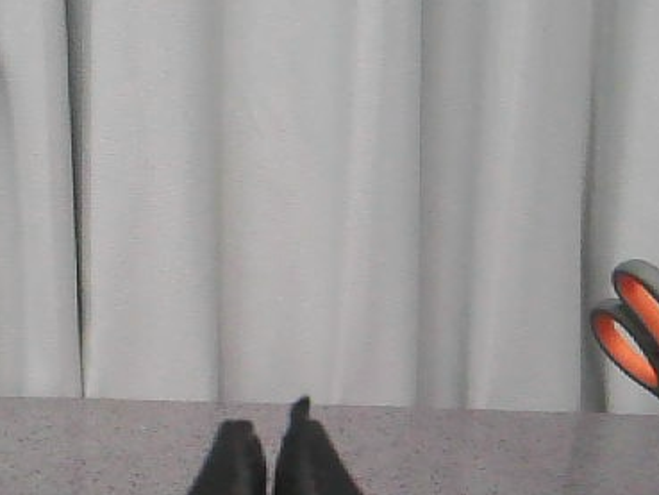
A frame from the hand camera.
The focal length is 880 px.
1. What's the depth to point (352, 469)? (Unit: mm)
588 mm.
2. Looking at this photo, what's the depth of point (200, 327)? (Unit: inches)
26.8 in.
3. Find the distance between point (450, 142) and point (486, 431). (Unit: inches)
8.8 in.
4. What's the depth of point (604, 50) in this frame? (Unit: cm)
70.1 cm.
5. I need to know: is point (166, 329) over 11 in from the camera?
Yes.
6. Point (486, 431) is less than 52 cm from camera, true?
No.
